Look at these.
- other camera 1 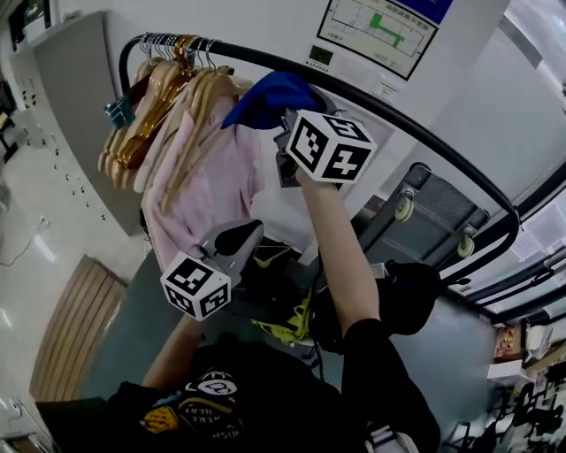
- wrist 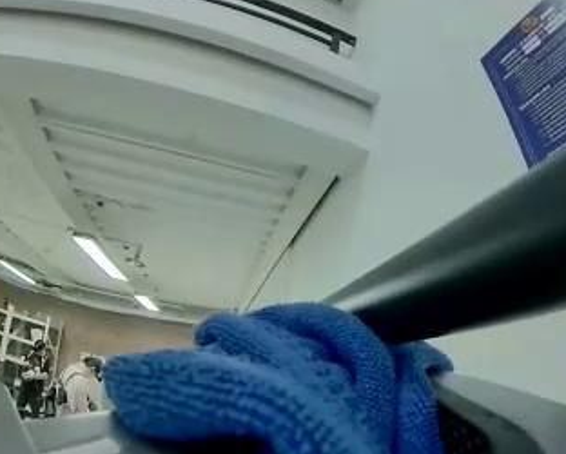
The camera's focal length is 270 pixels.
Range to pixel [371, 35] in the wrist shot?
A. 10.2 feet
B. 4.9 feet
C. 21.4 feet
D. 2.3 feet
B
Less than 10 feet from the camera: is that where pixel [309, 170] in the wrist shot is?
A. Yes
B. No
A
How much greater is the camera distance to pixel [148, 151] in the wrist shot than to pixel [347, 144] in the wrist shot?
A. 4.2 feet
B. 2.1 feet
B
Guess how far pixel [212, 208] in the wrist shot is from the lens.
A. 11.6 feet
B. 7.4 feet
B
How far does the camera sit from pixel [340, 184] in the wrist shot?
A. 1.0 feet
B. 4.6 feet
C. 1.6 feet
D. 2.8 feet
B
